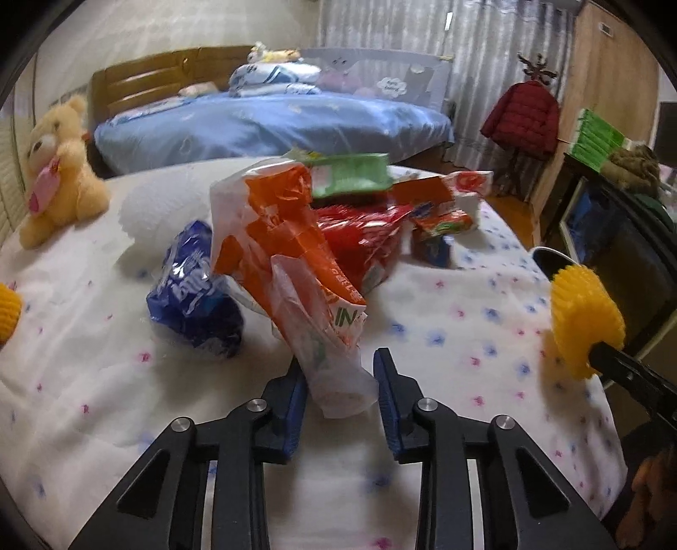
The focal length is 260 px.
The z-distance from the camera to the spot at pixel (394, 473) is 10.0 cm.
The photo places the spot at pixel (340, 444) at a depth of 11.0 cm.
The 3D distance between the spot at pixel (537, 292) and the spot at pixel (394, 473) comes to 21.5 cm.
